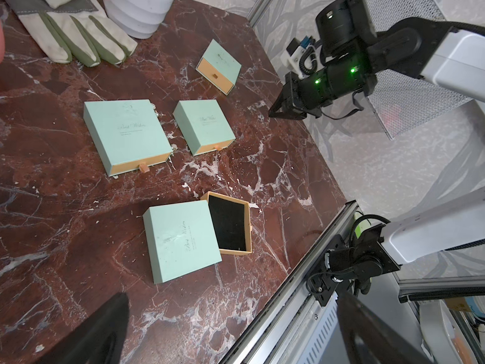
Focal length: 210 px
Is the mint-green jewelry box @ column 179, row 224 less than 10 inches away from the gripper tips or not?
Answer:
Yep.
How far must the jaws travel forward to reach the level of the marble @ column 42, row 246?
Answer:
11.6 centimetres.
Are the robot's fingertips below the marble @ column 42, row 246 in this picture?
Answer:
Yep.
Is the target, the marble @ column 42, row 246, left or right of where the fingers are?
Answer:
Left.
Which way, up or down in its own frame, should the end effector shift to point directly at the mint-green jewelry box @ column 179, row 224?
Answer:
Down.
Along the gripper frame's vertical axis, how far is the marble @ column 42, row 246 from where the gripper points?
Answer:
7.5 centimetres down.
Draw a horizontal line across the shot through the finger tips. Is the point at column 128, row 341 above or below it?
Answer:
Below.
